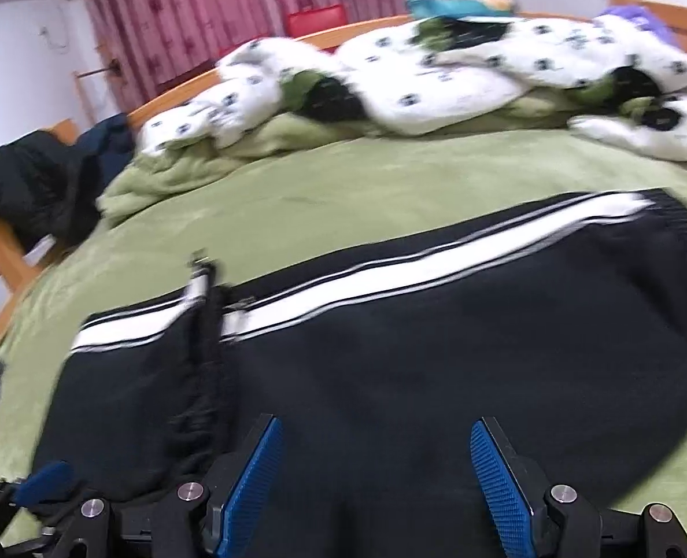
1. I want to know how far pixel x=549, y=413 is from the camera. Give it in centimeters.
16.6 centimeters
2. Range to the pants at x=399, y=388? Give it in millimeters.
217 millimeters
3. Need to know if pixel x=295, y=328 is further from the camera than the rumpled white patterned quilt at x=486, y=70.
no
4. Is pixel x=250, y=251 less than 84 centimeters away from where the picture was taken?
yes
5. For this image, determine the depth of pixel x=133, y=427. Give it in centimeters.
24.6 centimeters
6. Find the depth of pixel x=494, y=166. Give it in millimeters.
464 millimeters
